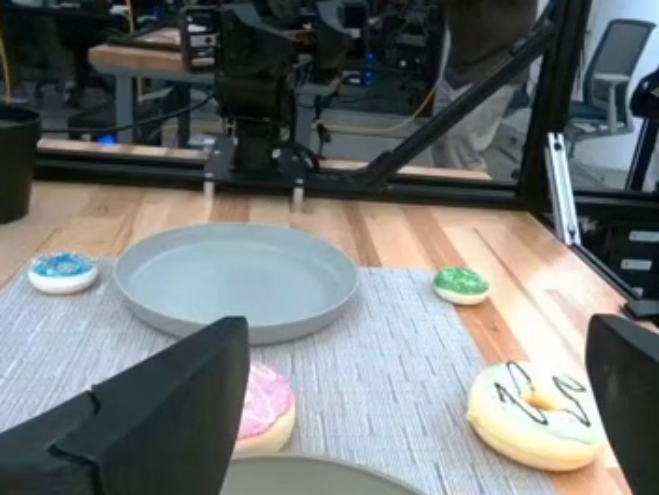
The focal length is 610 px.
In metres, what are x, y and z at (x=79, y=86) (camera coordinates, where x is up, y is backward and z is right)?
(0.934, -3.600, -1.449)

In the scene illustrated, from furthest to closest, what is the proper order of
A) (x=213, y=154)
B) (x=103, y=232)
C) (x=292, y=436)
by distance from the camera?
(x=213, y=154) > (x=103, y=232) > (x=292, y=436)

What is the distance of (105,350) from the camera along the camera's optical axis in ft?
1.37

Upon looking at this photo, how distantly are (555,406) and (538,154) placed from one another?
488 mm

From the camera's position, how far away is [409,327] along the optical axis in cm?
48.0

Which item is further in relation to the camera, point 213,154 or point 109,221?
point 213,154

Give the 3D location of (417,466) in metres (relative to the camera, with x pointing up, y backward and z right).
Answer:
(-0.122, -0.337, 0.049)

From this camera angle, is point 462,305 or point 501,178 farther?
point 501,178

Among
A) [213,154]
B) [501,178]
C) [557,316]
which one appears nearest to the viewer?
[557,316]

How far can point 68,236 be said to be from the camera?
1.940 feet

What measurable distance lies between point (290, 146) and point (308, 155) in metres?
0.03

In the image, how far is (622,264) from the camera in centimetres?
84.5

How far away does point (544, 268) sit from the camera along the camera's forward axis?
24.31 inches

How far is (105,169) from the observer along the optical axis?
0.75 meters

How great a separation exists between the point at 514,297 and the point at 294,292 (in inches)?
7.92

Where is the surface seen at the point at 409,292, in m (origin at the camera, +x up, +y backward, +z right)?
(-0.040, -0.537, 0.072)

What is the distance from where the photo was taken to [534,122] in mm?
754

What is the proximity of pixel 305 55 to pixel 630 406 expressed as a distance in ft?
1.78

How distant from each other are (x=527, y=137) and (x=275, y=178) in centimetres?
32.9

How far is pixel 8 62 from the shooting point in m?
3.60

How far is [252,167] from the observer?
0.75 metres

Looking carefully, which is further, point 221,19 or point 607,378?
point 221,19

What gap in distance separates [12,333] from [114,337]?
0.07m
